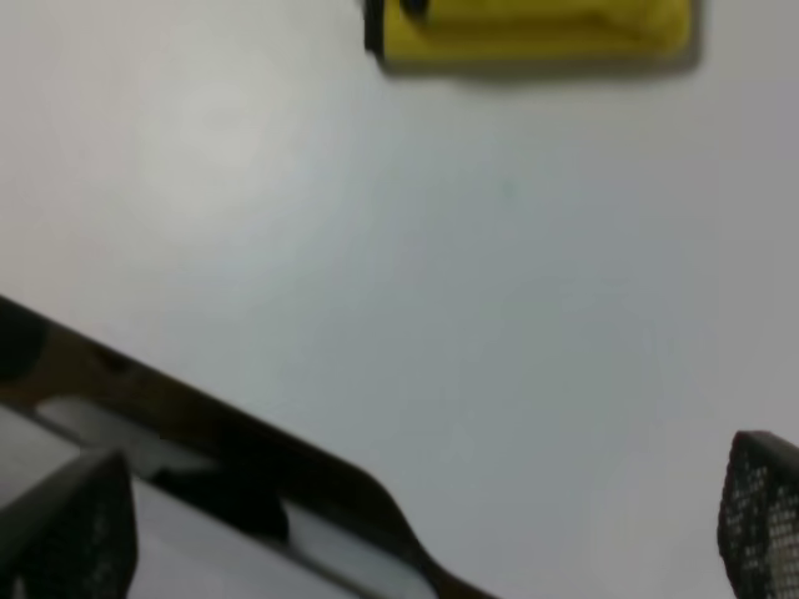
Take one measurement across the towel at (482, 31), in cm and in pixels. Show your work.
True size ≈ 15.9 cm
Opposite edges: (366, 31), (689, 31)
Apparent size = 689 − 366 = 323 px
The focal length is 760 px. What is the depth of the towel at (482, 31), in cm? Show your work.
Depth = focal length × true size / apparent size = 760 × 15.9 / 323 = 37.4 cm
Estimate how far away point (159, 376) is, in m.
0.399
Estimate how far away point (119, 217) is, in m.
0.410
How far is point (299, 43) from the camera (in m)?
0.411
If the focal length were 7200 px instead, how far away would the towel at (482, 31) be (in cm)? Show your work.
Depth = focal length × true size / apparent size = 7200 × 15.9 / 323 = 354.4 cm
